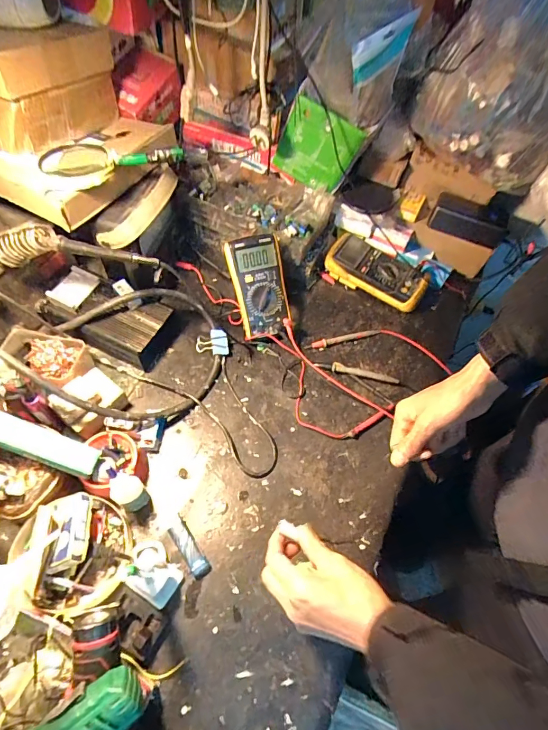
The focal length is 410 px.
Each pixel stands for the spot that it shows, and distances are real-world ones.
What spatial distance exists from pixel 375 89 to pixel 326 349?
39.3cm

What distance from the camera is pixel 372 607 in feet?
1.231

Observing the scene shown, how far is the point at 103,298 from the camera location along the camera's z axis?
26.97 inches

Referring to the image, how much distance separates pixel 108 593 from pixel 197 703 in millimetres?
156

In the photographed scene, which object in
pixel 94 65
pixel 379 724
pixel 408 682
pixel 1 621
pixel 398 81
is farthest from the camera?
pixel 398 81

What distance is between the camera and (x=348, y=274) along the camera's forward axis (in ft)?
2.473

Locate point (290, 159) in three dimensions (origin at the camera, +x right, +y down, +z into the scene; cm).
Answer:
(2.9, -36.0, 71.8)

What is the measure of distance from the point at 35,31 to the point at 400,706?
33.36 inches

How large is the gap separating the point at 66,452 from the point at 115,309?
23.6 cm

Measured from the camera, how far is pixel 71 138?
2.029 feet

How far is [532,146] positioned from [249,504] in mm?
625

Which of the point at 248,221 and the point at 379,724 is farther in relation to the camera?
the point at 248,221

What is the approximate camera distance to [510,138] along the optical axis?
0.559 metres

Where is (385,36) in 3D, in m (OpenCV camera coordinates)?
(0.147, -0.434, 0.541)

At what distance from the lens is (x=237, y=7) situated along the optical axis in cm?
51.6

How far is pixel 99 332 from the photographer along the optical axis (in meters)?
0.637

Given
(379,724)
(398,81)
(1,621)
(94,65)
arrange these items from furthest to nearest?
(398,81), (94,65), (379,724), (1,621)

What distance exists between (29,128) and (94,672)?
0.645 metres

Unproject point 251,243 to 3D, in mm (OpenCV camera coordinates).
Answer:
(-36, -197, 665)

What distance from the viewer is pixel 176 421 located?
0.626m

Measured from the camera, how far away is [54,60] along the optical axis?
1.730 ft

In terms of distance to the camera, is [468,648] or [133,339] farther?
[133,339]

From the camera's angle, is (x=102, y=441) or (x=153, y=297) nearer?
(x=102, y=441)
